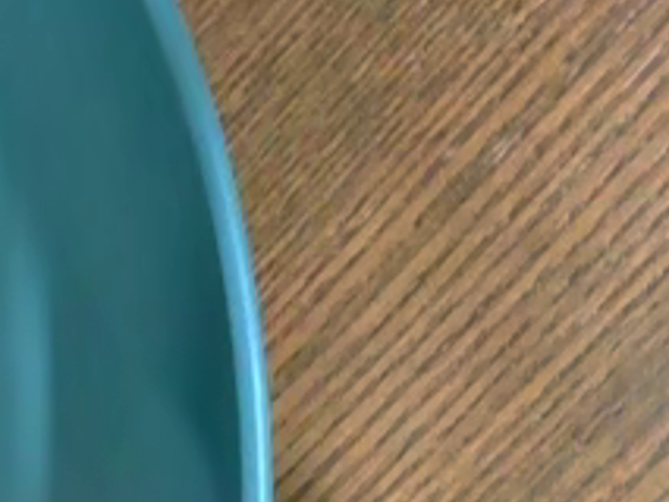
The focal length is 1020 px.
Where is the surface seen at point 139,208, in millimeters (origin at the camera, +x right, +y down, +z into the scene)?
(-20, -4, 104)

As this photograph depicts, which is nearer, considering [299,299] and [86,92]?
[86,92]

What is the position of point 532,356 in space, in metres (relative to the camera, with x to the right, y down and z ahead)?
(0.022, 0.012, 0.121)

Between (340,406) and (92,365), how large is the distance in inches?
1.19

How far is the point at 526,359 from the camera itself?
121 millimetres

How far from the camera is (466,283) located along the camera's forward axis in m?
0.124

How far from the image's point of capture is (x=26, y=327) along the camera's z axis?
125 mm

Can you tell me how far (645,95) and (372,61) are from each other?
32 mm

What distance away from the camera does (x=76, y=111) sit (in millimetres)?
110

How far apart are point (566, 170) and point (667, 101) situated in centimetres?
1.4

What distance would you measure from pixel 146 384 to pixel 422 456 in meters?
0.035

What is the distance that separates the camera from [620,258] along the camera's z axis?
12.1cm

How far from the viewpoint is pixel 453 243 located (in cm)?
12.5

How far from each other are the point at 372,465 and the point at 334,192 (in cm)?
3.4

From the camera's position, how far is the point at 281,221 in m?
0.129

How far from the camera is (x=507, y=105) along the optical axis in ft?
0.411

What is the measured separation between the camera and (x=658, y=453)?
4.63 inches

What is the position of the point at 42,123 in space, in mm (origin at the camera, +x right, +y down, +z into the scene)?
(-35, -15, 117)

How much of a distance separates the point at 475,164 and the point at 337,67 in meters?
0.021
